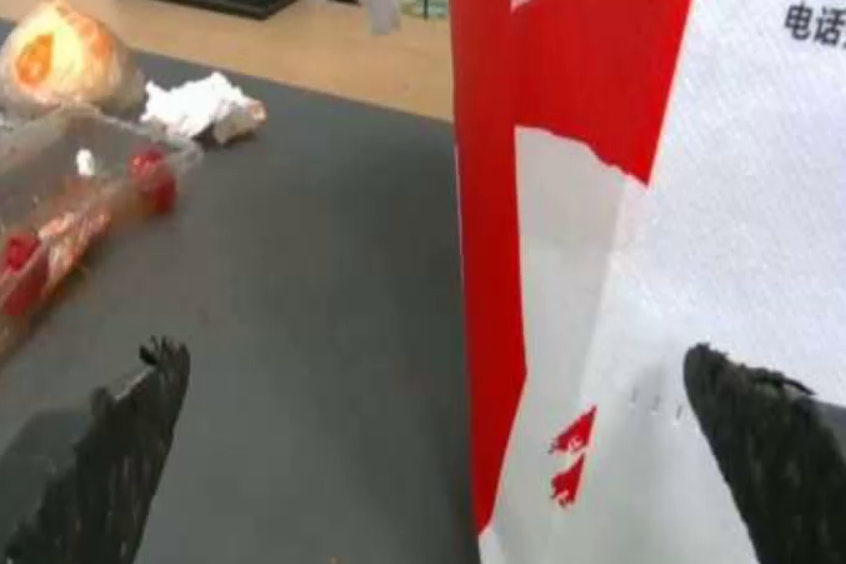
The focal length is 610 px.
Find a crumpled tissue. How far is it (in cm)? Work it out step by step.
Pixel: (200, 110)
Endpoints: (148, 98), (265, 116)
Apparent span = √((265 - 148)² + (116 - 98)²) = 118 px
Actual span ≈ 8.6 cm
Depth = focal length · actual span / apparent span = 610 · 8.6 / 118 = 44.5 cm
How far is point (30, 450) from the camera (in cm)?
8.8
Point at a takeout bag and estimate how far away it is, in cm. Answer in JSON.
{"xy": [764, 290], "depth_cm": 12.4}
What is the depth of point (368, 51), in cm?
63.7
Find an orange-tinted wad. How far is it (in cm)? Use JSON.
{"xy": [58, 59], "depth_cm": 44.0}
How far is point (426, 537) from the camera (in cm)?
24.0
